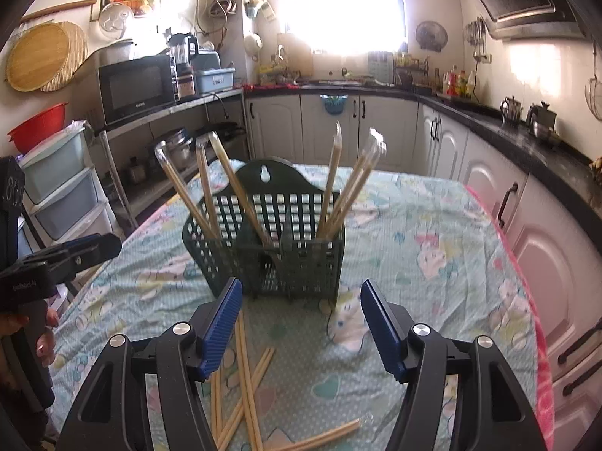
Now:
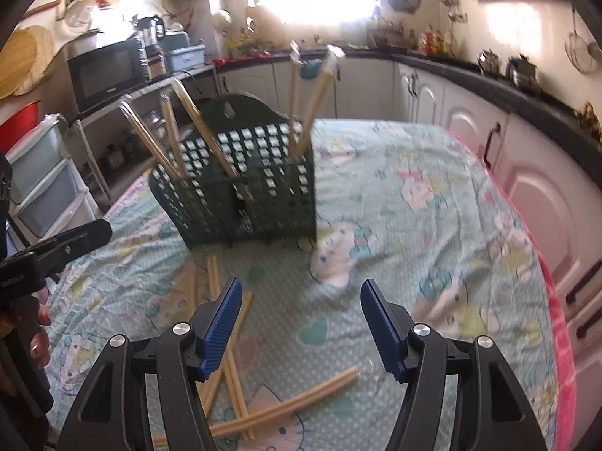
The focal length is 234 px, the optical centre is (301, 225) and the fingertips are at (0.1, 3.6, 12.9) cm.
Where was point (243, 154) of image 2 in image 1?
[274, 216]
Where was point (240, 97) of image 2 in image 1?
[276, 161]
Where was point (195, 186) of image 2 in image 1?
[228, 246]
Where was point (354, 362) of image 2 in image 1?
[358, 415]
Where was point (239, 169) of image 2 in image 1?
[269, 229]
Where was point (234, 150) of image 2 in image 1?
[266, 211]
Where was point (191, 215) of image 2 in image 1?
[218, 265]
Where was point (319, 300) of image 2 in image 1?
[333, 361]
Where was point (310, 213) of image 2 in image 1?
[334, 282]
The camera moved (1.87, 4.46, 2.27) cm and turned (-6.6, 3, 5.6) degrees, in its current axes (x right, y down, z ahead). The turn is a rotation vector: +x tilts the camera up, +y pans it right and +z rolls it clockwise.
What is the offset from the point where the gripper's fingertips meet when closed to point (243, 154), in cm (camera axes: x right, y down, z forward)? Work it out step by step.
In image 1: (274, 216)
Lens distortion: too large to triangulate
Estimated depth: about 26.7 cm
Right of the camera: about -7.0 cm
Down from the camera: about -8.5 cm
From the fingertips = (right, down, depth) - fingertips = (-7.0, -8.5, 26.7) - (0.1, 3.6, 12.9) = (-7.1, -12.1, 13.8) cm
Between the fingers? no
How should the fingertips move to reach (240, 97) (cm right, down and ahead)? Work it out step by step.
In image 1: (276, 161)
Lens distortion: too large to triangulate
Estimated depth: about 22.0 cm
Right of the camera: about -6.6 cm
Down from the camera: about -13.9 cm
From the fingertips = (right, down, depth) - fingertips = (-6.6, -13.9, 22.0) - (0.1, 3.6, 12.9) = (-6.7, -17.5, 9.1) cm
Between the fingers? no
